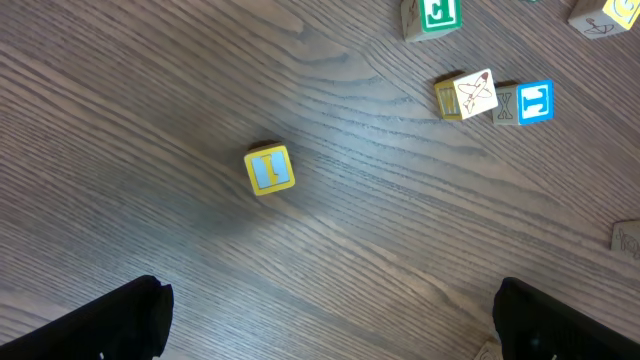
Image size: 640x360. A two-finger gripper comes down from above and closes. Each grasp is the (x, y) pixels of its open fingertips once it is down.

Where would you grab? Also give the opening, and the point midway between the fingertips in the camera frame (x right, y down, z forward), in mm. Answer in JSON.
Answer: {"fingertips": [[236, 174], [302, 155]], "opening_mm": 52, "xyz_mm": [-40, -12, 247]}

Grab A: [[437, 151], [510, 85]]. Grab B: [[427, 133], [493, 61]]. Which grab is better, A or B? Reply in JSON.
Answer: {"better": "B", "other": "slips"}

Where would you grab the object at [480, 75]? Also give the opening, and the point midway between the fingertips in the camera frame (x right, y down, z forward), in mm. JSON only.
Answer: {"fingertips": [[421, 129], [495, 62]], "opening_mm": 81, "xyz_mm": [110, -68, 259]}

